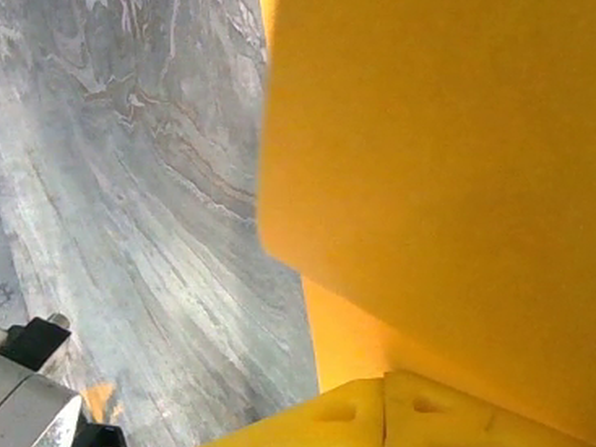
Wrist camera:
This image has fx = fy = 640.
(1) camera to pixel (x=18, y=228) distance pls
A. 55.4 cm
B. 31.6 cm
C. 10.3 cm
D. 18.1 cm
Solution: A.
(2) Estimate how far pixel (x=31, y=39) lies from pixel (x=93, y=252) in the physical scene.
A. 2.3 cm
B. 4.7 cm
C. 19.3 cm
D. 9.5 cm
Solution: D.
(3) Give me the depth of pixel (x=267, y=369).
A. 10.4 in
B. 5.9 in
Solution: B.
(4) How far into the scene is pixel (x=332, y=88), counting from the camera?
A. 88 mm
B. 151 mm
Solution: A.
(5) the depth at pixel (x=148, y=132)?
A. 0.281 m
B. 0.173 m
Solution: B.
